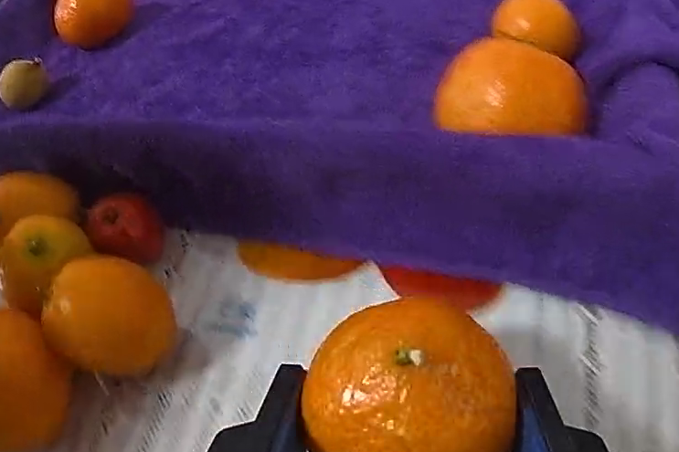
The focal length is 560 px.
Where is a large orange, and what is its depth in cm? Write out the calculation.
Pixel: (410, 386)
Opposite edges: (302, 410), (515, 395)
Span in the image = √((515 − 302)² + (410 − 395)²) = 214 px
Actual span ≈ 4.0 cm
Depth = focal length × actual span ÷ span in the image = 560 × 4.0 ÷ 214 = 10.5 cm
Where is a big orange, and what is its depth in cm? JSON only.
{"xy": [5, 386], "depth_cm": 11.0}
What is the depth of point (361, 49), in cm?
22.3
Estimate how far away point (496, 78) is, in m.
0.14
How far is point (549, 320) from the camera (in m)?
0.15
